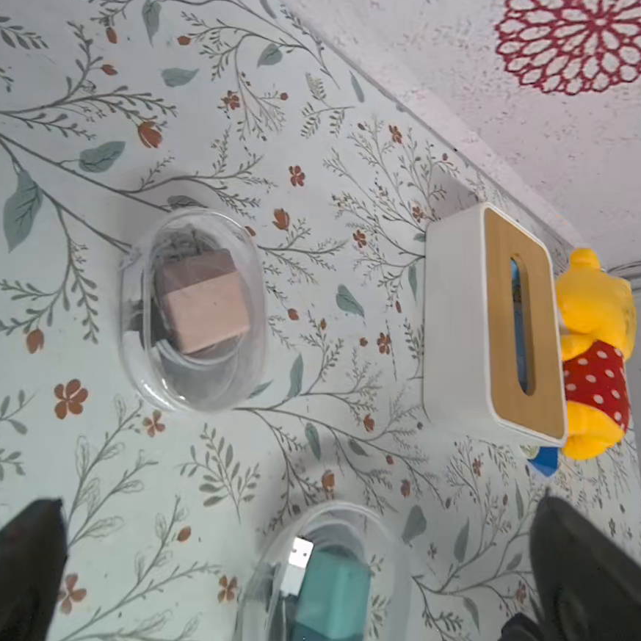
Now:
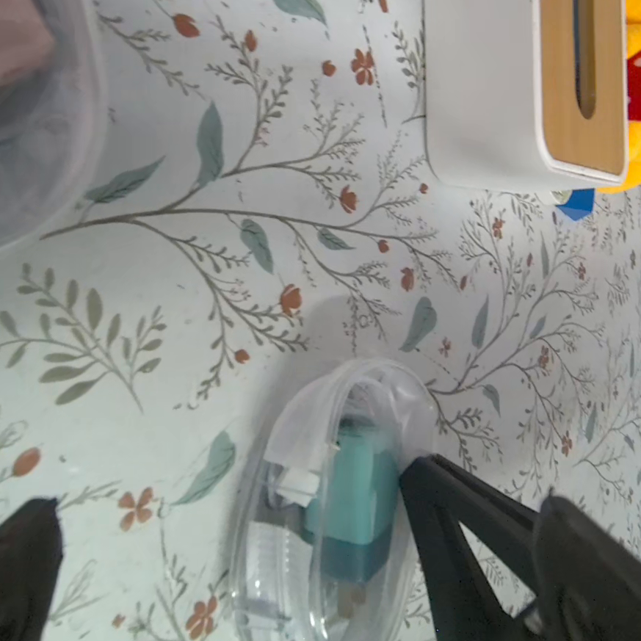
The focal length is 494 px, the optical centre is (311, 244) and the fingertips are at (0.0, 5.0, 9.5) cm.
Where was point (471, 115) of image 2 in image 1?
[450, 382]
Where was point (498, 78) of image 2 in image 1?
[466, 362]
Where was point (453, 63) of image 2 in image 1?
[440, 348]
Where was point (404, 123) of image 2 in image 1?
[408, 380]
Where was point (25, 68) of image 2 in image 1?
[238, 335]
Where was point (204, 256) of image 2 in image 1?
[284, 439]
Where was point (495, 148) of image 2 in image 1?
[466, 406]
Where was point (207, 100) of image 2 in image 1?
[297, 353]
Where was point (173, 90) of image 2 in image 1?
[283, 346]
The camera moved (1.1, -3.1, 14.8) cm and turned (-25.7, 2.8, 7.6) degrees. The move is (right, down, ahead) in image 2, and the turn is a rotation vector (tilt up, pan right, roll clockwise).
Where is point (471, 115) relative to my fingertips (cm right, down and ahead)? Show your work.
Same point in image 1: (450, 382)
Lens distortion: small
Corrected for the turn = (450, 382) rotated by (25.7, -2.8, -7.6) degrees = (424, 139)
Disparity in x = 424 - 471 = -47 px
Pixels from centre = 424 - 311 = 113 px
Depth = (focal length × move right - pixels from centre × move ahead) / disparity = (494 × 1.1 - 113 × 14.8) / (-47) = (543.4 - 1672.4) / (-47) = -1129 / (-47) = 24.0 cm
Right of the camera ≈ 7.9 cm
Down from the camera ≈ -5.9 cm
From the fingertips = (right, down, depth) - fingertips = (7.9, -5.9, 24.0) - (0.0, 5.0, 9.5) = (7.9, -10.9, 14.5) cm
If I closed now, would that point be between the fingertips? no
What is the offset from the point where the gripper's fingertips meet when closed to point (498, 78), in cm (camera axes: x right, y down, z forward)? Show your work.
Same point in image 1: (466, 362)
Lens distortion: small
Corrected for the turn = (466, 362) rotated by (25.7, -2.8, -7.6) degrees = (439, 117)
Disparity in x = 439 - 498 = -59 px
Pixels from centre = 439 - 311 = 128 px
Depth = (focal length × move right - pixels from centre × move ahead) / disparity = (494 × 1.1 - 128 × 14.8) / (-59) = (543.4 - 1894.4) / (-59) = -1351 / (-59) = 22.9 cm
Right of the camera ≈ 8.7 cm
Down from the camera ≈ -7.2 cm
From the fingertips = (right, down, depth) - fingertips = (8.7, -7.2, 22.9) - (0.0, 5.0, 9.5) = (8.7, -12.2, 13.4) cm
If I closed now, would that point be between the fingertips? no
